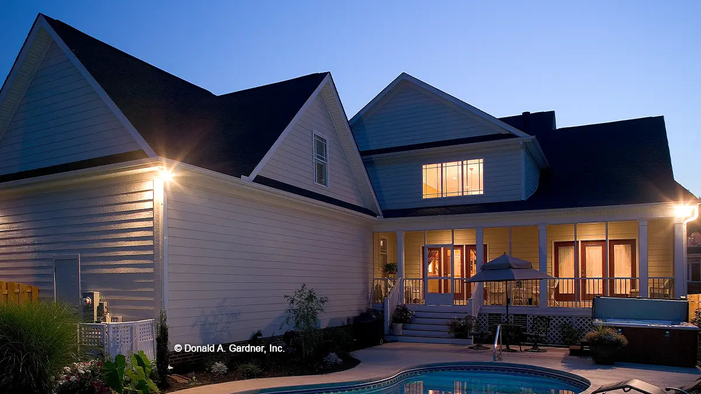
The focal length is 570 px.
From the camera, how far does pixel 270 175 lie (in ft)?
46.9

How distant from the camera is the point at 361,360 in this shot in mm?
13922

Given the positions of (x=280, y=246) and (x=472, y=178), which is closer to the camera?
(x=280, y=246)

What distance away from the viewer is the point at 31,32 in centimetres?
1298

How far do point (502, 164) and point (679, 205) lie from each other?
5.57m

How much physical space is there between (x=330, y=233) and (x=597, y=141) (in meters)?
11.8

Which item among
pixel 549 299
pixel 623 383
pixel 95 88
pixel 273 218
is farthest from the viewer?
pixel 549 299

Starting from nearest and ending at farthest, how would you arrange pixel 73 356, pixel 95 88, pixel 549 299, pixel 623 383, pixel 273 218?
pixel 623 383, pixel 73 356, pixel 95 88, pixel 273 218, pixel 549 299

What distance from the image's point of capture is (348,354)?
45.0 feet

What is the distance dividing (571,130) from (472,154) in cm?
574

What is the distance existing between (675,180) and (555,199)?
13.6ft

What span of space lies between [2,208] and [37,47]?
152 inches

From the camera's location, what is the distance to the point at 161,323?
33.9 feet

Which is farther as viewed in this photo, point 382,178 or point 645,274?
point 382,178

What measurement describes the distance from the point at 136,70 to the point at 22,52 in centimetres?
253

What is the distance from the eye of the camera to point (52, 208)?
12414 millimetres

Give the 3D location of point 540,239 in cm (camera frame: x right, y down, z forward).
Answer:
(607, 135, 1816)

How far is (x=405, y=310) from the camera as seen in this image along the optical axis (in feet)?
60.2

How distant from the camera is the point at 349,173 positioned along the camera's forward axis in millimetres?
18828

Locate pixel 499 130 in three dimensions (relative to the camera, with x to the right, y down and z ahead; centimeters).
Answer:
(521, -233, 1988)

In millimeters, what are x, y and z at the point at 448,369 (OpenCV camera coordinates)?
(2218, 3884, 12789)

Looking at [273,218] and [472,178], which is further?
[472,178]

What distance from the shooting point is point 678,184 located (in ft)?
58.7
